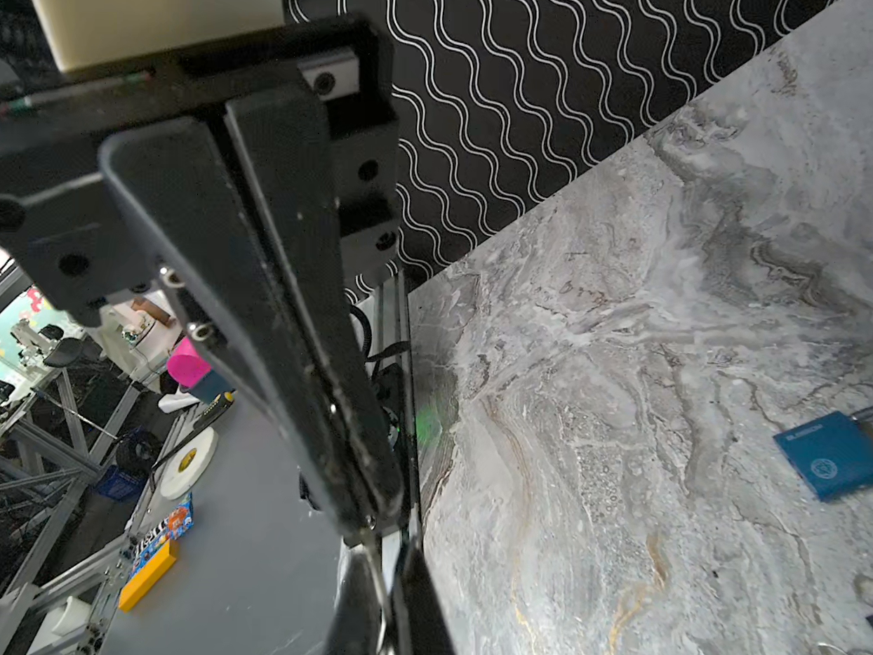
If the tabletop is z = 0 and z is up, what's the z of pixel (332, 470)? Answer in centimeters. Its height is 26.9 centimetres.
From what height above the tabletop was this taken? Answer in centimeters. The camera is at 31.7 centimetres.
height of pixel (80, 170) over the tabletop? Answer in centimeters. It's 32.7 centimetres up.
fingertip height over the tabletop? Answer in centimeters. The drop is 24.2 centimetres.
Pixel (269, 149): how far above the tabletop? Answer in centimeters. It's 30.7 centimetres up.
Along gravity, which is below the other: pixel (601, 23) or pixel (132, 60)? It's pixel (601, 23).
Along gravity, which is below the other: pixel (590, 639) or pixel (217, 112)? Pixel (590, 639) is lower.
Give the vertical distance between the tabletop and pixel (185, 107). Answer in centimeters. It's 32.2 centimetres up.
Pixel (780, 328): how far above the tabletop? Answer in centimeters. It's 0.0 centimetres up.
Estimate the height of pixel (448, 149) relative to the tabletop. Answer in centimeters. Its height is 10.3 centimetres.
